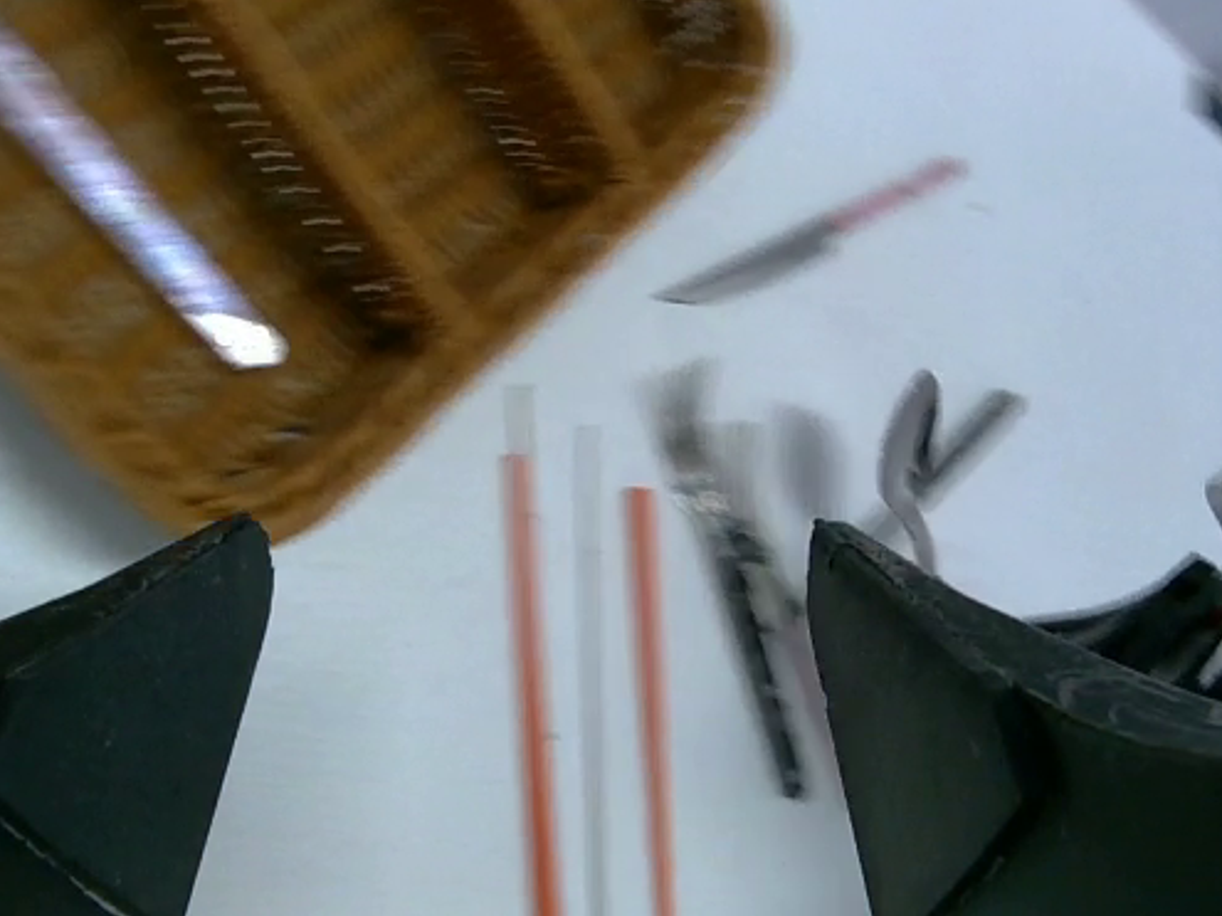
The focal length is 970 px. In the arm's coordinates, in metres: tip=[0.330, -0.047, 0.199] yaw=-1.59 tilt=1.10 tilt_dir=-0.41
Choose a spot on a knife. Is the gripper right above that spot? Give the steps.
Knife: at (798, 248)
Spot straight below the gripper: (192, 526)
Offset right in the picture ≈ 0.280 m
Offset up in the picture ≈ 0.132 m
Picture right, in the arm's axes = (cos(yaw), sin(yaw)) = (cos(-1.59), sin(-1.59)) = (-0.019, -1.000)
Picture up, in the arm's axes = (-sin(yaw), cos(yaw)) = (1.000, -0.019)
Move = offset right × picture right + offset up × picture up = 0.280 × (-0.019, -1.000) + 0.132 × (1.000, -0.019) = (0.127, -0.283) m
New position = tip + move = (0.330, -0.047) + (0.127, -0.283) = (0.457, -0.330) m
Length of the move = √(0.127² + (-0.283)²) = 0.310 m
Lined up (within 0.02 m)? 0.310 ≥ 0.02, so no
